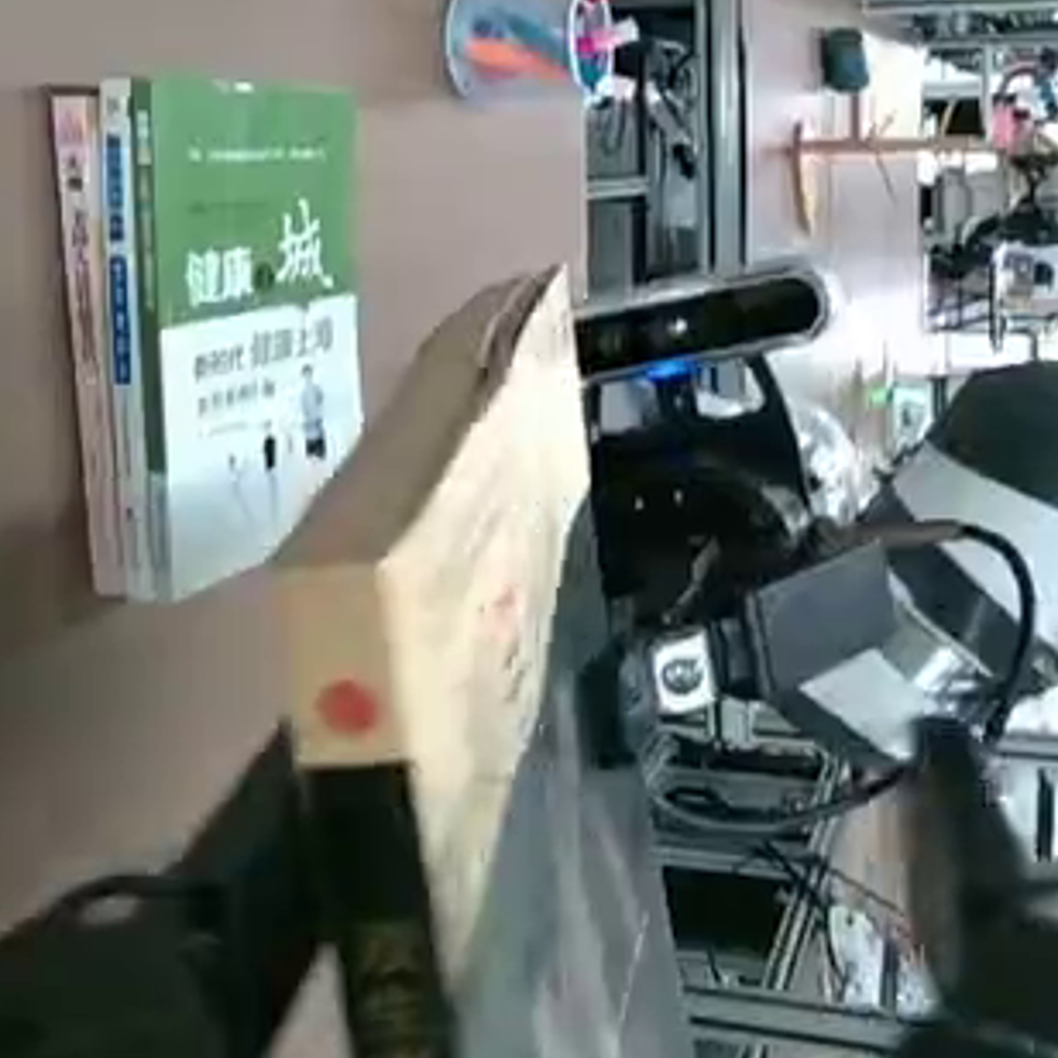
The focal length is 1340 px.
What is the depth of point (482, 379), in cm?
15.9
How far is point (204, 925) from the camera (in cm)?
11.0
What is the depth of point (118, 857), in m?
0.64
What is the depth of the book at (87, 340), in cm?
61.3
